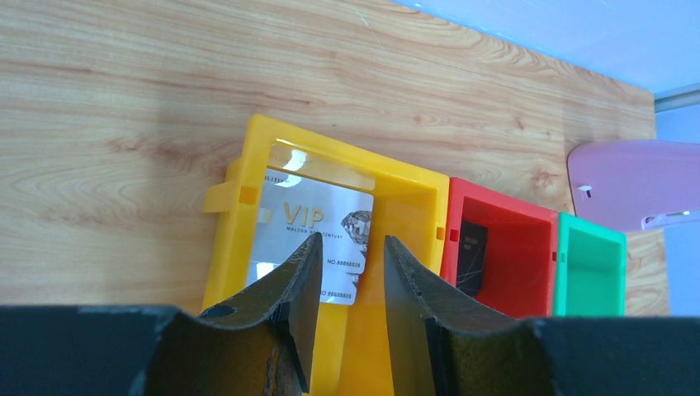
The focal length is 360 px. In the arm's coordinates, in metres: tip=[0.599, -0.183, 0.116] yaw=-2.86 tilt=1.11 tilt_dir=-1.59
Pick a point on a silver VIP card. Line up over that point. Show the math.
Silver VIP card: at (318, 219)
Going straight down, the gripper lands at: (274, 244)
Error right in the image ≈ 0.018 m
Error up in the image ≈ 0.016 m
Image right, in the arm's axes = (cos(yaw), sin(yaw)) = (cos(-2.86), sin(-2.86)) = (-0.961, -0.278)
Image up, in the arm's axes = (-sin(yaw), cos(yaw)) = (0.278, -0.961)
Move = error right × image right + error up × image up = 0.018 × (-0.961, -0.278) + 0.016 × (0.278, -0.961) = (-0.013, -0.020) m
Goal = tip + move = (0.599, -0.183) + (-0.013, -0.020) = (0.586, -0.203) m
Length of the move = √((-0.013)² + (-0.020)²) = 0.024 m
Lined up before the move (within 0.02 m)? 0.024 ≥ 0.02, so no
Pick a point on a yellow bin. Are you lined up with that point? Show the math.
Yellow bin: at (405, 198)
Going straight down, the gripper lands at: (274, 244)
Error right in the image ≈ 0.065 m
Error up in the image ≈ 0.029 m
Image right, in the arm's axes = (cos(yaw), sin(yaw)) = (cos(-2.86), sin(-2.86)) = (-0.961, -0.278)
Image up, in the arm's axes = (-sin(yaw), cos(yaw)) = (0.278, -0.961)
Move = error right × image right + error up × image up = 0.065 × (-0.961, -0.278) + 0.029 × (0.278, -0.961) = (-0.054, -0.046) m
Goal = tip + move = (0.599, -0.183) + (-0.054, -0.046) = (0.545, -0.229) m
Length of the move = √((-0.054)² + (-0.046)²) = 0.071 m
Lined up (within 0.02 m)? 0.071 ≥ 0.02, so no
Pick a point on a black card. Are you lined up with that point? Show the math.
Black card: at (470, 247)
Going straight down, the gripper lands at: (274, 244)
Error right in the image ≈ 0.157 m
Error up in the image ≈ 0.000 m
Image right, in the arm's axes = (cos(yaw), sin(yaw)) = (cos(-2.86), sin(-2.86)) = (-0.961, -0.278)
Image up, in the arm's axes = (-sin(yaw), cos(yaw)) = (0.278, -0.961)
Move = error right × image right + error up × image up = 0.157 × (-0.961, -0.278) + 0.000 × (0.278, -0.961) = (-0.151, -0.044) m
Goal = tip + move = (0.599, -0.183) + (-0.151, -0.044) = (0.448, -0.227) m
Length of the move = √((-0.151)² + (-0.044)²) = 0.157 m
Lined up (within 0.02 m)? 0.157 ≥ 0.02, so no
